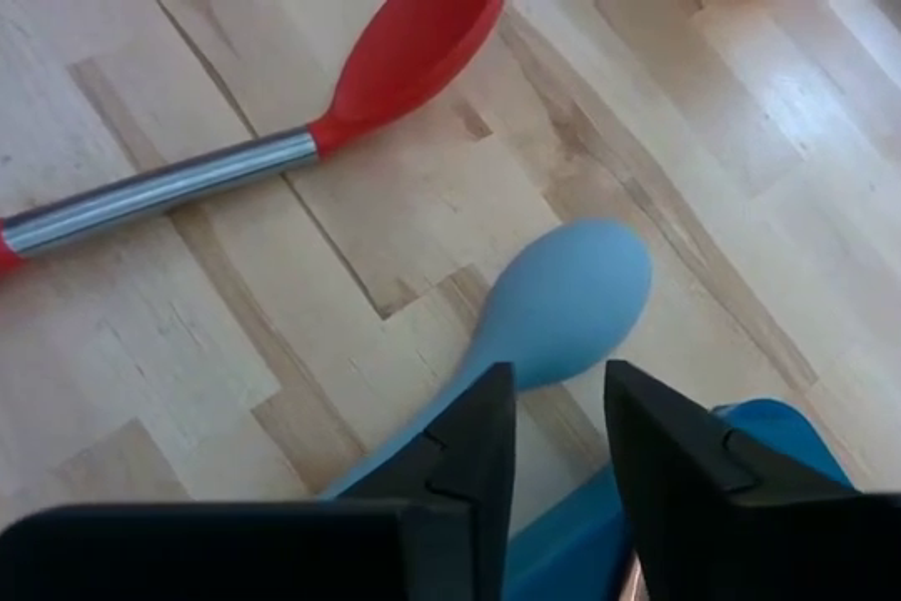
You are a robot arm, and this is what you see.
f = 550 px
**if the gripper shifts left, is it moving toward the red spoon located at column 426, row 34?**
yes

**If the red spoon located at column 426, row 34 were slid to the pale-blue silicone spoon located at column 566, row 299, which way would it move in the image, down or up?**
down

**Which way must the red spoon located at column 426, row 34 move to reach the pale-blue silicone spoon located at column 566, row 299, left or right?**
right

